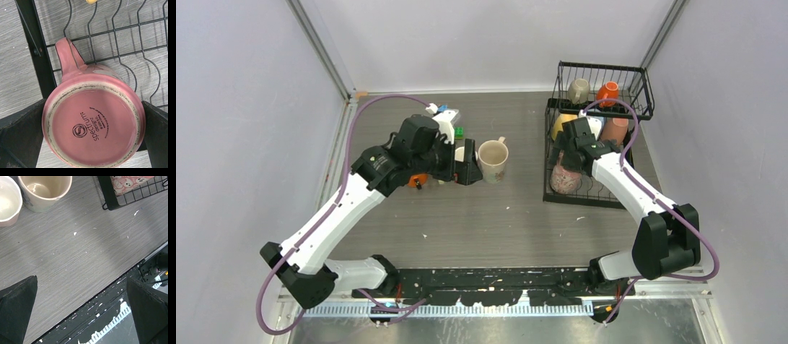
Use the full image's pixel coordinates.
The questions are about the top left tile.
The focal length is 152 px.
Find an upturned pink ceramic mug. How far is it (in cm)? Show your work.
Location: (93, 129)
Edges: (48, 98), (145, 116)
Apparent size = sqrt((145 - 48)^2 + (116 - 98)^2) = 99 px
Real size ≈ 8.0 cm
Distance = focal length * real size / apparent size = 152 * 8.0 / 99 = 12.3 cm
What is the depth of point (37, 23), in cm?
20.9
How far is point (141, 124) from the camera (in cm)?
12.2
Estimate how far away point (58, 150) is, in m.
0.125
